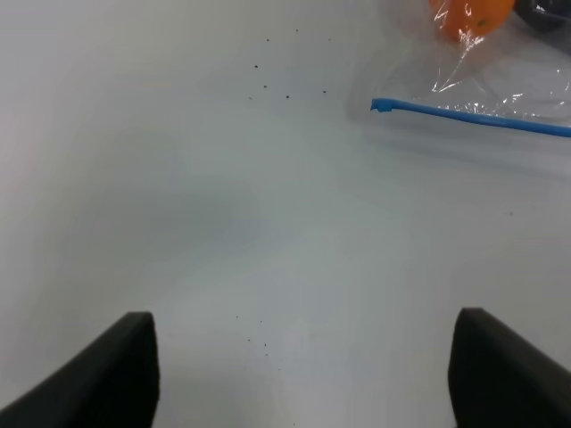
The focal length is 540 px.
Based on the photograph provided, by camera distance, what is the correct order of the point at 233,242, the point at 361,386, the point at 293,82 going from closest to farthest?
1. the point at 361,386
2. the point at 233,242
3. the point at 293,82

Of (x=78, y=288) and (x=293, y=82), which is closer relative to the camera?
(x=78, y=288)

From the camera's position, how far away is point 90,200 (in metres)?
0.43

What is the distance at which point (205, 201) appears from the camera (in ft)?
1.41

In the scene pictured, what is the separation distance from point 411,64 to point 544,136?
13.4 cm

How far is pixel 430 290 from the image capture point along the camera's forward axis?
0.39m

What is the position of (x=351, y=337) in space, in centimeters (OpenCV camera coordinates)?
(4.6, 8.6, 37.1)

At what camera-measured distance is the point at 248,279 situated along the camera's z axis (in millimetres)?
394

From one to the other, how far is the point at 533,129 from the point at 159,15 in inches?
14.56

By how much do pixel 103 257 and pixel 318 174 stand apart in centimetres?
17.9

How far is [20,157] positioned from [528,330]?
0.41 meters

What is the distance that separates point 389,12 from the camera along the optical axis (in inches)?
21.56

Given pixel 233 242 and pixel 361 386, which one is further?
pixel 233 242

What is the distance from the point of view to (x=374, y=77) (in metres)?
0.50

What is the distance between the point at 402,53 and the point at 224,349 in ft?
1.06

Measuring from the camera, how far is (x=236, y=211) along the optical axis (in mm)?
425

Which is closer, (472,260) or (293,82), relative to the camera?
(472,260)

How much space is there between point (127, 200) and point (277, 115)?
0.15m

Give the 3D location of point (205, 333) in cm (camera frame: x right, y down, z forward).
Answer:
(-5.4, 8.4, 37.3)

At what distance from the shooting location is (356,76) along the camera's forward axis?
19.77 inches

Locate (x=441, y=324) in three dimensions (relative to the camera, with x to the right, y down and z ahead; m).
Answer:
(0.107, 0.078, 0.375)

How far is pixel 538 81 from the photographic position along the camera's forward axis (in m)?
0.50

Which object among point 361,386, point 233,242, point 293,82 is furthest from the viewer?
point 293,82
